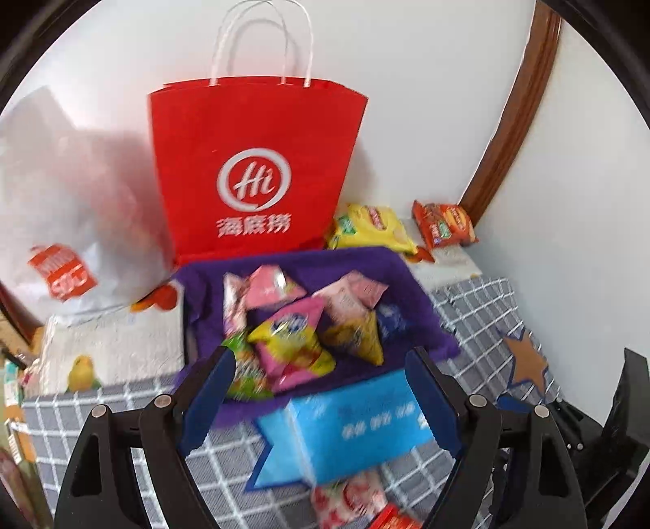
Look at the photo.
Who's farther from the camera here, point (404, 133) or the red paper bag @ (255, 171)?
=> point (404, 133)
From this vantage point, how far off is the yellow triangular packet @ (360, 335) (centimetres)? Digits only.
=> 27.3
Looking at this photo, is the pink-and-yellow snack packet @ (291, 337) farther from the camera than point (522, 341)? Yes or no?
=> no
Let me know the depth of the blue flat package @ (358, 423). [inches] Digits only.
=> 7.9
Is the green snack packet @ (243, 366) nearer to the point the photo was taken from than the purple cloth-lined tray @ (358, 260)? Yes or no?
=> yes
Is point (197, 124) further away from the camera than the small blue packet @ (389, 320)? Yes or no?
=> no
